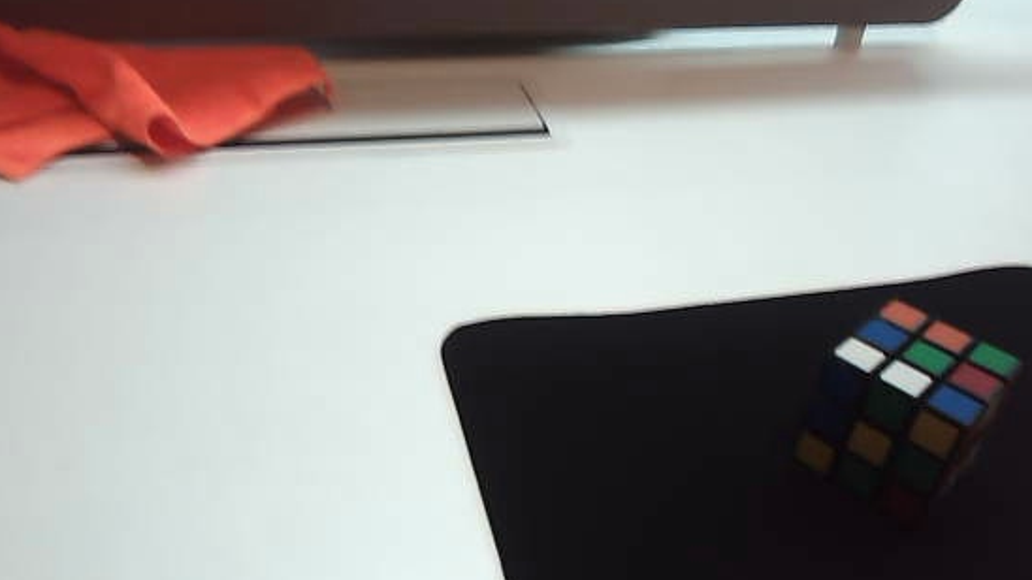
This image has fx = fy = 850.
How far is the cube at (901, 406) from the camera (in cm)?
34.6
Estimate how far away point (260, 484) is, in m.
0.342
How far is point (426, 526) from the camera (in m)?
0.332
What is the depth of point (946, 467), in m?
0.322
